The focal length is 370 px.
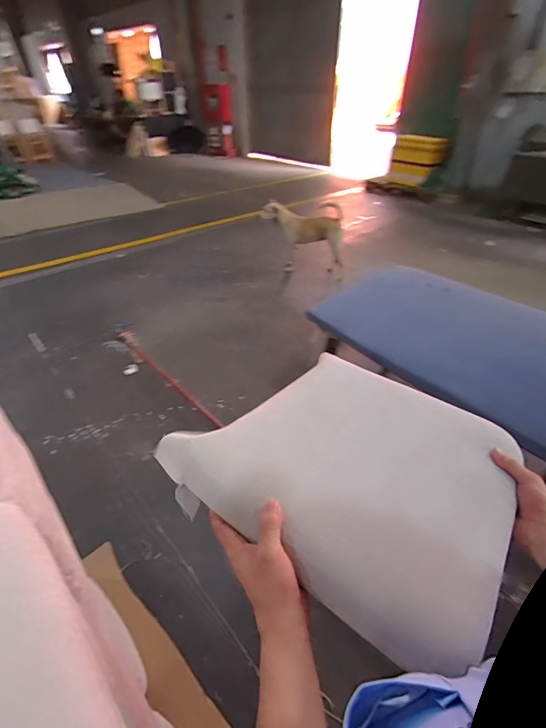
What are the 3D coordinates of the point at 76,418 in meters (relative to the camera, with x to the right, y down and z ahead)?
(-1.114, 0.307, 2.080)

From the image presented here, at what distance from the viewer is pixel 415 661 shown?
1.172ft

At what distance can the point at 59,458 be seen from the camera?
1.831 meters

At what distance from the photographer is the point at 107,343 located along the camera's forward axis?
8.237 feet

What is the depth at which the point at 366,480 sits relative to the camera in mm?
523

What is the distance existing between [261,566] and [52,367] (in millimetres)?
2494

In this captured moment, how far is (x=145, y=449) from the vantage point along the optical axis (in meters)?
1.850

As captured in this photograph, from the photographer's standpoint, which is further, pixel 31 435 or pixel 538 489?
pixel 31 435

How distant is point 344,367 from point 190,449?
37.5 centimetres

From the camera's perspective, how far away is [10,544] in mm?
352

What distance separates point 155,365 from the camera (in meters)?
2.376

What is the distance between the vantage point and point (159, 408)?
205.9 centimetres

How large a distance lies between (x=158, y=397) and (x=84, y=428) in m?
0.412

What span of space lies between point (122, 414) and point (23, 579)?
184.4 centimetres

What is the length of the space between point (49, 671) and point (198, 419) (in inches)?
67.85

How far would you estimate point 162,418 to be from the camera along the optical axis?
200.8 centimetres

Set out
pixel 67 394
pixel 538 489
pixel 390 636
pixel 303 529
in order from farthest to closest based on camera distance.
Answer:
pixel 67 394 → pixel 538 489 → pixel 303 529 → pixel 390 636

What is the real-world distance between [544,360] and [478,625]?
120.9cm

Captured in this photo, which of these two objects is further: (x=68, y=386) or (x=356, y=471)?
(x=68, y=386)

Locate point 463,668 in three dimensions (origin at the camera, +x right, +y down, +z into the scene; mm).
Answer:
(180, 288, 347)

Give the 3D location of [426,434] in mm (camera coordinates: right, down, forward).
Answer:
(255, 117, 611)

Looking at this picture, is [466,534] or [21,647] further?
[466,534]

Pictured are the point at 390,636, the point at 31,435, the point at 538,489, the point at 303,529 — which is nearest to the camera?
the point at 390,636
